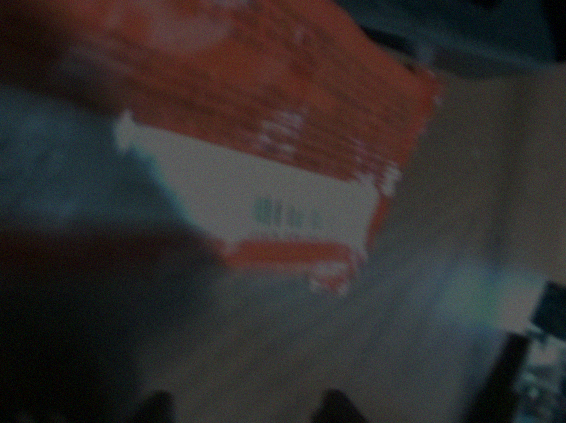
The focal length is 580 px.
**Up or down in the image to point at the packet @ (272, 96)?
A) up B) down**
A)

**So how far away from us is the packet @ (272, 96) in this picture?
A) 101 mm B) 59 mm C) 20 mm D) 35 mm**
A)

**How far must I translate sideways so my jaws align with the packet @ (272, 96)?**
6 mm to the right

